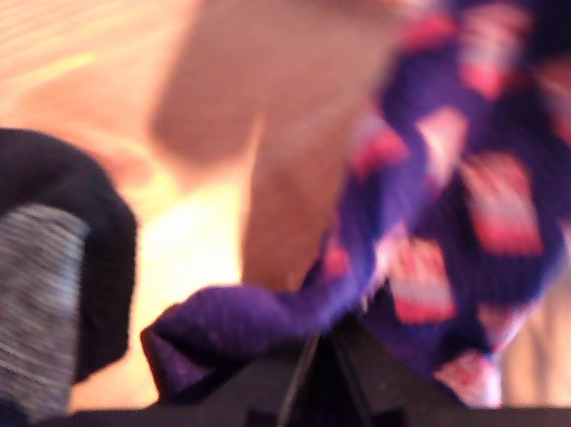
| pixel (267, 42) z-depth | 162 millimeters |
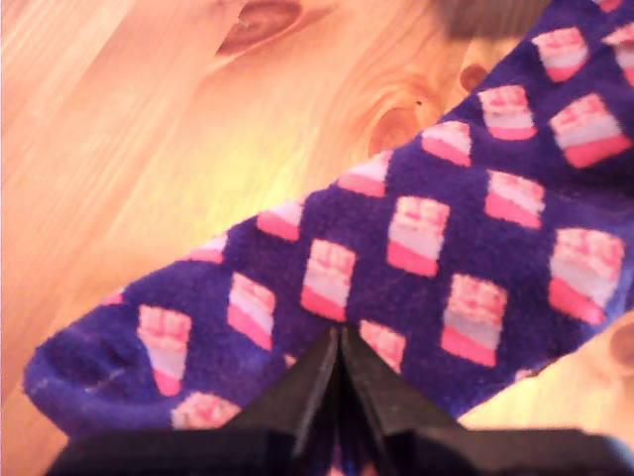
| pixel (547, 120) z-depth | 139 millimeters |
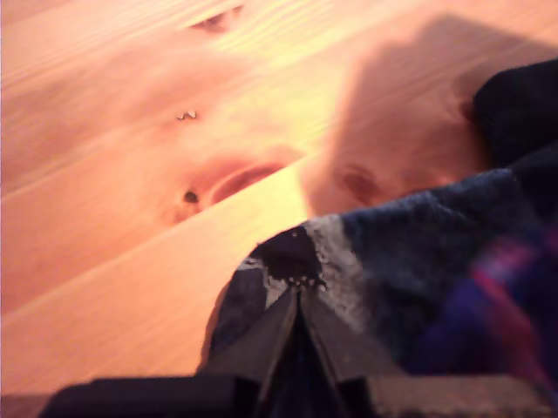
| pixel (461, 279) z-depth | 139 millimeters |
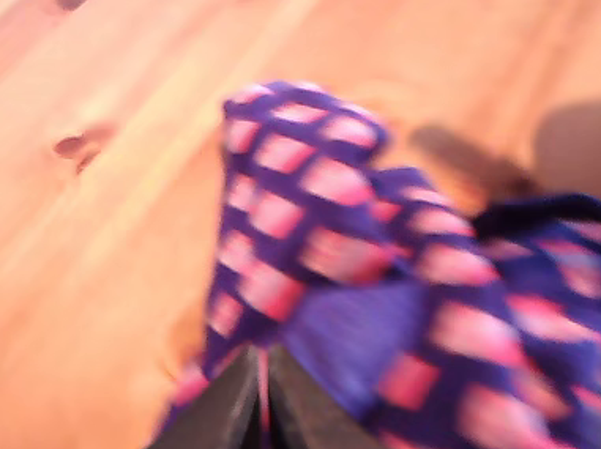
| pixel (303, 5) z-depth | 420 millimeters |
